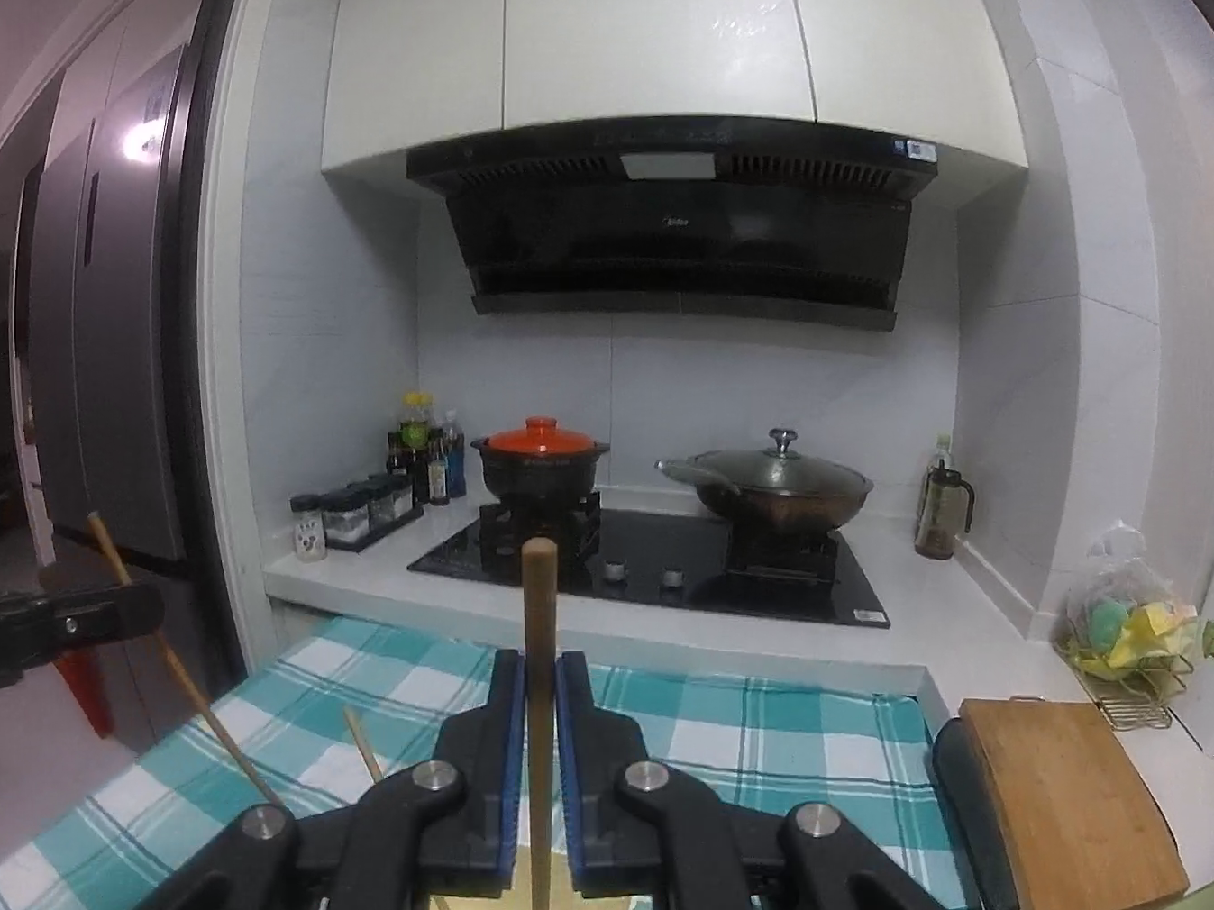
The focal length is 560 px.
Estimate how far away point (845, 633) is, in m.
0.654
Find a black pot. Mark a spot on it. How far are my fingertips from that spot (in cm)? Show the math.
Where the fingertips would meet: at (540, 671), depth ≈ 12.9 cm
Black pot: at (523, 478), depth ≈ 93.8 cm
Forward = object depth - fingertip depth = 93.8 - 12.9 = 80.9 cm
Right of the fingertips ≈ -2.3 cm
Down from the fingertips ≈ -10.5 cm
Total distance = √(forward² + right² + down²) = √(80.9² + (-2.3)² + (-10.5)²) = 81.6 cm
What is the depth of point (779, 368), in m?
1.048
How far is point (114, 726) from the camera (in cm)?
136.5
